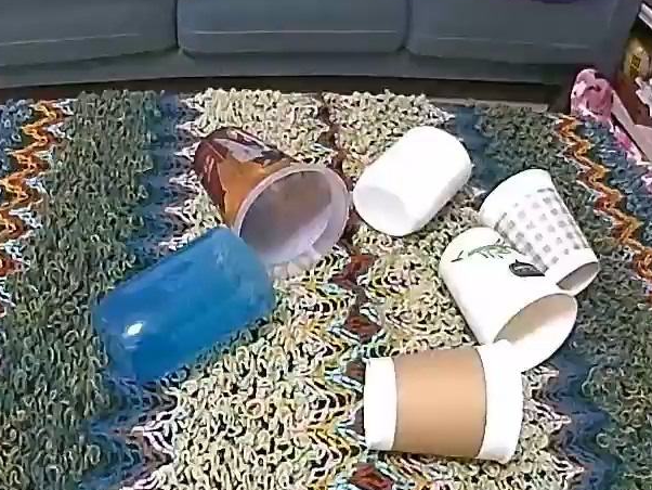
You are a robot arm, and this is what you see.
Operator: If the brown printed cup located at x=269, y=196 started tipping sideways toward the plain white cup located at x=412, y=180, which side of the brown printed cup located at x=269, y=196, right or left as the camera sees it, would need a brace?
[1] left
[2] right
Robot: [2]
Operator: When shrinking the frame from the left edge only, which survives the crop longest, the plain white cup located at x=412, y=180 or the blue cup located at x=182, y=321?
[1] the blue cup
[2] the plain white cup
Robot: [2]
Operator: Would moving the blue cup located at x=182, y=321 a bit to the right, as the camera sees it, bring it sideways closer to the checked cup located at x=539, y=229?
[1] no
[2] yes
Robot: [2]
Operator: Panning which way, left or right, would be a mistake if you want the checked cup located at x=539, y=229 centred in the shot?
[1] left
[2] right
Robot: [1]
